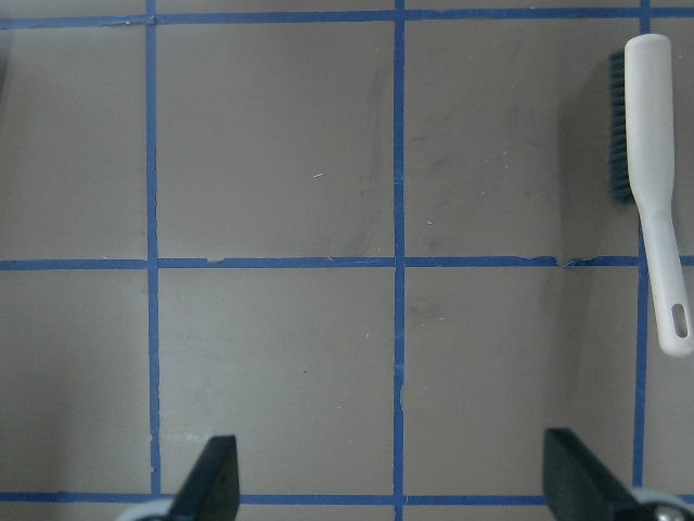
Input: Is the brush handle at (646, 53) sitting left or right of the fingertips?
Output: Right
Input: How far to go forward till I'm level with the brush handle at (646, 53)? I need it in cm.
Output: 29.5 cm
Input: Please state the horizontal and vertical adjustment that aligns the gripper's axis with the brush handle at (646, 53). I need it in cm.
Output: 24.1 cm right; 20.7 cm up
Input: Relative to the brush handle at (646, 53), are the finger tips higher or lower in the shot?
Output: Lower
